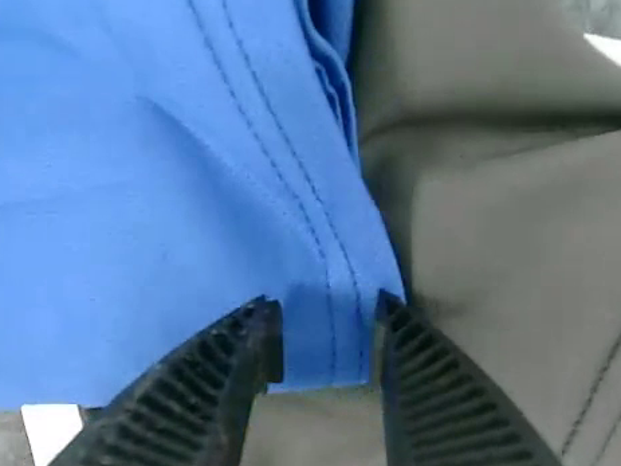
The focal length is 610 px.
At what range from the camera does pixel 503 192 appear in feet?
0.43

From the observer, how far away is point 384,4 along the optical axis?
0.13 meters

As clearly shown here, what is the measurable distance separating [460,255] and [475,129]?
2.8 cm

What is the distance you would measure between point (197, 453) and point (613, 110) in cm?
11.2

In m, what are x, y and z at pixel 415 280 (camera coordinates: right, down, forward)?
(0.023, 0.010, 0.135)

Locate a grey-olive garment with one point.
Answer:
[541, 258]

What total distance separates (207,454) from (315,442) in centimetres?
7.5

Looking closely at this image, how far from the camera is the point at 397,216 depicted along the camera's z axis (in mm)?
134

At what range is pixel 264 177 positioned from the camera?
12.8cm

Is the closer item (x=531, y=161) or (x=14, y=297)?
(x=531, y=161)

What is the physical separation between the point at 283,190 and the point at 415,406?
5.3 cm

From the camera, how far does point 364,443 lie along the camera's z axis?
0.526 ft

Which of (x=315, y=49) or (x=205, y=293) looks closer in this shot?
(x=315, y=49)

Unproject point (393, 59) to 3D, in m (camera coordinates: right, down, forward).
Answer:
(0.018, -0.036, 0.128)

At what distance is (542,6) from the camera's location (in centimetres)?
12.8

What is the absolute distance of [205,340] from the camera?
116 mm

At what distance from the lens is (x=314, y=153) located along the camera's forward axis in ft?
0.41
